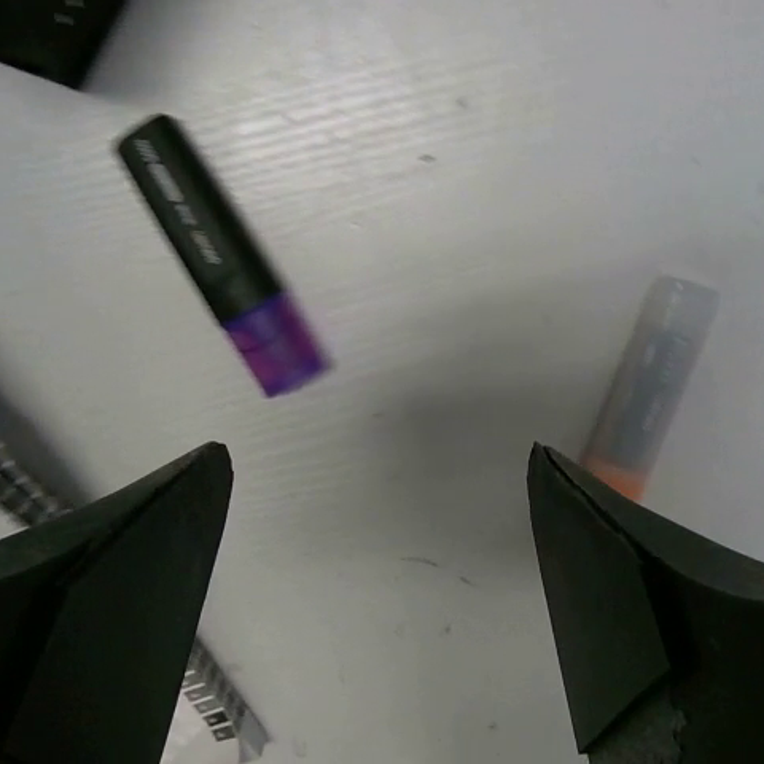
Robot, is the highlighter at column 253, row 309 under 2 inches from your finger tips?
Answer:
no
